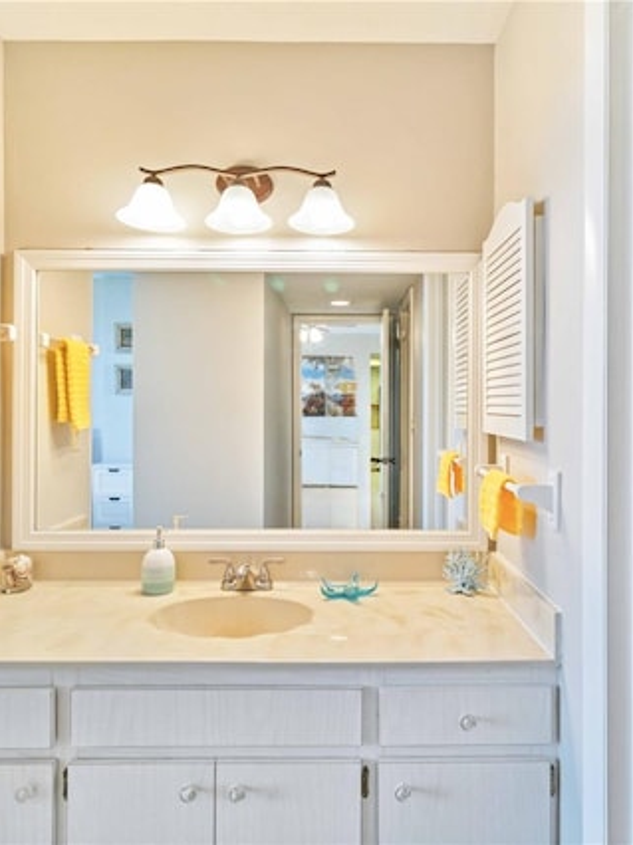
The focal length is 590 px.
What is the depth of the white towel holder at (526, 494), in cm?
128.6
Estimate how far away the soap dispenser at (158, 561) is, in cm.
170.0
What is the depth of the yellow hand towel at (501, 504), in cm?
144.8
